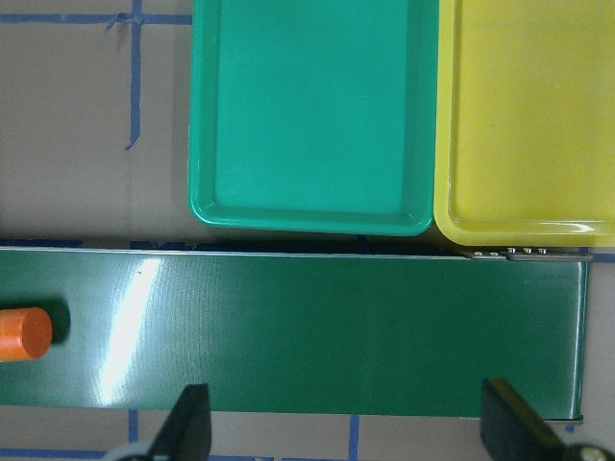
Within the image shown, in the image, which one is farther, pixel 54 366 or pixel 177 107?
pixel 177 107

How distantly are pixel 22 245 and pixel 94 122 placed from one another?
0.512 ft

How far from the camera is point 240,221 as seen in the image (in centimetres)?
45.4

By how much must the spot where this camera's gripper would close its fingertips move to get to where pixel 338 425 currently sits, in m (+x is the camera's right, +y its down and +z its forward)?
(0.020, 0.158, 0.333)

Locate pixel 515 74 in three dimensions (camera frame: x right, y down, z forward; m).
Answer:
(0.213, -0.162, 0.461)

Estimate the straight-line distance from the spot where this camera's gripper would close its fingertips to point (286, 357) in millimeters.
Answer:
265

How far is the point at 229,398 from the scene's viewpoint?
0.42m

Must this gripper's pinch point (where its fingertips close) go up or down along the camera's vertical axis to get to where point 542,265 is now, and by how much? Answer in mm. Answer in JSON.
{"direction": "up", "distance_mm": 26}

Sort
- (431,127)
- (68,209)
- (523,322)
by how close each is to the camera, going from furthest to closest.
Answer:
1. (68,209)
2. (431,127)
3. (523,322)

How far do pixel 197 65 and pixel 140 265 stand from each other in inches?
8.02

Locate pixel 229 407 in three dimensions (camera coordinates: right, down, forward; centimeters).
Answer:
(-7.6, 16.7, 42.1)

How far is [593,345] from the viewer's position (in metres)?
0.48

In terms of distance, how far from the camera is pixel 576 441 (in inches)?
19.29

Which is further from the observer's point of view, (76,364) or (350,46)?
(350,46)

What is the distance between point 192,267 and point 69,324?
0.422ft

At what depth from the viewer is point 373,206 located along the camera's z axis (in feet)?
1.55

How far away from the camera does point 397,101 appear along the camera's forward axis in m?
0.47

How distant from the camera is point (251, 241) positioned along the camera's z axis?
48.0cm

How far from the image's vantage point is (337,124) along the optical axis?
46.7 centimetres

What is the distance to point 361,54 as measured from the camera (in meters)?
0.46

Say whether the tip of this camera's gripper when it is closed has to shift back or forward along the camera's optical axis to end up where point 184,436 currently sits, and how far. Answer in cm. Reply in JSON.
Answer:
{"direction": "back", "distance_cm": 4.2}

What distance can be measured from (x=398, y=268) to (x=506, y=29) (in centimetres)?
27.6

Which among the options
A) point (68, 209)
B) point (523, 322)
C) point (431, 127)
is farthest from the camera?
point (68, 209)

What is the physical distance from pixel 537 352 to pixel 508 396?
0.33m

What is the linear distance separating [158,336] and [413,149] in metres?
0.31

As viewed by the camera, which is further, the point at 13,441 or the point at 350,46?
the point at 13,441

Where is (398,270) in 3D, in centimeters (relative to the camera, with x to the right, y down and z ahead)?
(8.1, 3.6, 40.8)
